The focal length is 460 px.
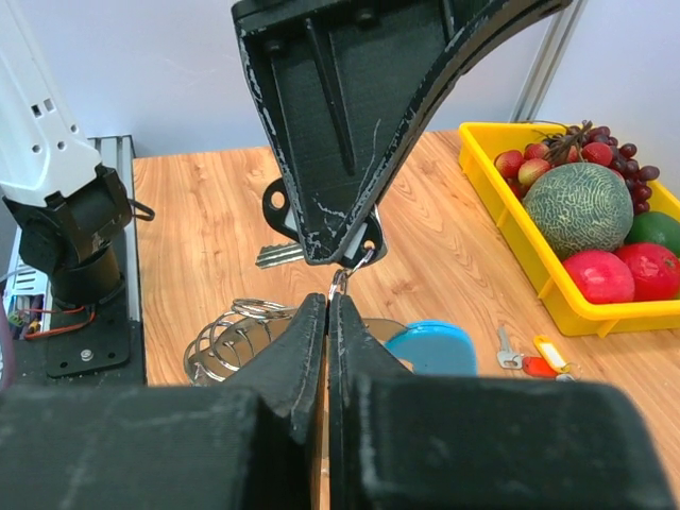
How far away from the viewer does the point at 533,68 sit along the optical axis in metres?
0.84

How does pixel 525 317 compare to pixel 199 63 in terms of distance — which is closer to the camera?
pixel 525 317

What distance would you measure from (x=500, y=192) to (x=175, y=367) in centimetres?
43.8

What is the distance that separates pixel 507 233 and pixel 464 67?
1.611 feet

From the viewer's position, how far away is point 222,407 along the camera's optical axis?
33 mm

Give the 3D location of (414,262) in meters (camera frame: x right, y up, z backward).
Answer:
(0.091, -0.010, -0.562)

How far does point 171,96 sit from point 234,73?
0.10 meters

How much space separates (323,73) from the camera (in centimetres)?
13.8

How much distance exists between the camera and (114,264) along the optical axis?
1.448ft

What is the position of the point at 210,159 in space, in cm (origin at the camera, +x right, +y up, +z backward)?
(-19.1, 14.0, -66.6)

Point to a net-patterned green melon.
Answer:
[577,207]

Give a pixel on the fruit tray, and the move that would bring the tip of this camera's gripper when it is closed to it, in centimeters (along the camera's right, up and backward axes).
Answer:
[519,228], offset (23.2, 4.9, -42.1)

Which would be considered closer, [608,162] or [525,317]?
[525,317]

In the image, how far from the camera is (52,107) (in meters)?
0.32

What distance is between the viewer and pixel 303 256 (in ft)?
0.56

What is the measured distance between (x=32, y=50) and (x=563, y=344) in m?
0.55

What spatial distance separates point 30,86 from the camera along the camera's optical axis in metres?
0.31

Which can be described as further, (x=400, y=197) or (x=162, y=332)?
(x=400, y=197)

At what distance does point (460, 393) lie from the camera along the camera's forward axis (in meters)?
0.03
